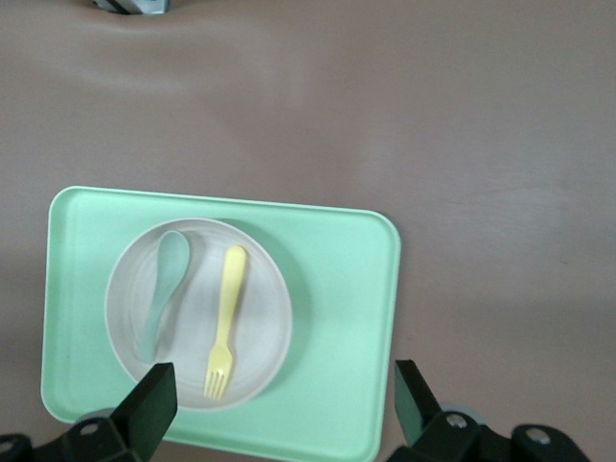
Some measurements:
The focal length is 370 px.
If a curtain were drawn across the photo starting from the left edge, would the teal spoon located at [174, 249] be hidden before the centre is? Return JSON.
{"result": "yes"}
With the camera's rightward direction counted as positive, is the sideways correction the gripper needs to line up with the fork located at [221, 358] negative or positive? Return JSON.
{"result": "negative"}
